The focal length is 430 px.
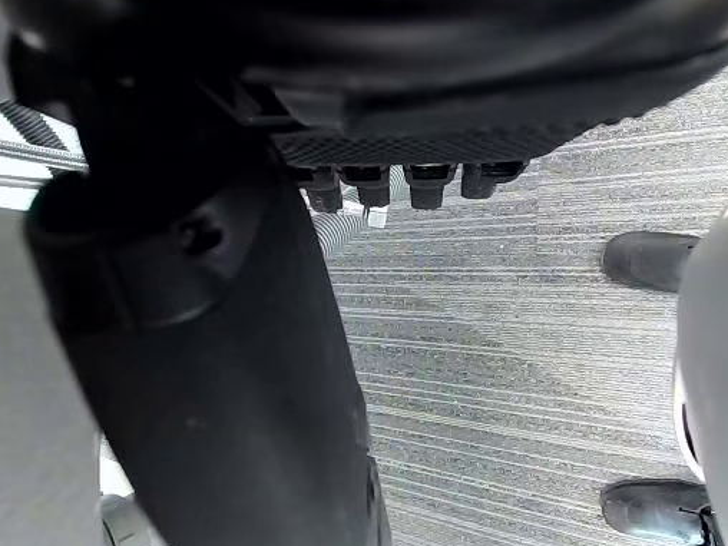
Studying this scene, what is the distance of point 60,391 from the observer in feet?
0.463

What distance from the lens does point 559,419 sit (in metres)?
0.570

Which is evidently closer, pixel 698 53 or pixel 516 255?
pixel 698 53

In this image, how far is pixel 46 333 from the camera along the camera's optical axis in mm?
136

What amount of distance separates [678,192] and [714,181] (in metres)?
0.037

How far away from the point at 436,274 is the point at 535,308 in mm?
155

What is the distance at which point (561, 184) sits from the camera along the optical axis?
0.563 metres

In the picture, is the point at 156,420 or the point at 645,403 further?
the point at 645,403

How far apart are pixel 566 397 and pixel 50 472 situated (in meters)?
0.575

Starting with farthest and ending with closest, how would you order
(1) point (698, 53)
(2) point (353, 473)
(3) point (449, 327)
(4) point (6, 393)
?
1. (3) point (449, 327)
2. (4) point (6, 393)
3. (2) point (353, 473)
4. (1) point (698, 53)

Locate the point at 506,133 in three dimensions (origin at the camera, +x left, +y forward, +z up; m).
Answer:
(-0.023, 0.068, 0.022)

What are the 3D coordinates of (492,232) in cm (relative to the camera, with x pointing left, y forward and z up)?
(-18.5, 61.3, 5.8)

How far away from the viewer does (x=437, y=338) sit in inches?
25.97

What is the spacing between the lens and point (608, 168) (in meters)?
0.533

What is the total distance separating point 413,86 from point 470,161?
0.033m

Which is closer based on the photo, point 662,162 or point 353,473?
point 353,473

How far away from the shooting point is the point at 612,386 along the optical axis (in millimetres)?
536

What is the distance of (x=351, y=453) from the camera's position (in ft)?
0.237

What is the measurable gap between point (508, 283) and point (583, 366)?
0.490 feet

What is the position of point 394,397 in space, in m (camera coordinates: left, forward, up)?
(-0.050, 0.699, -0.206)

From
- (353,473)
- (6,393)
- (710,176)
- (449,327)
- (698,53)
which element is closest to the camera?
(698,53)

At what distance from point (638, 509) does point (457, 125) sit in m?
0.640

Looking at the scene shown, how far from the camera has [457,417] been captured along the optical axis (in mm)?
645
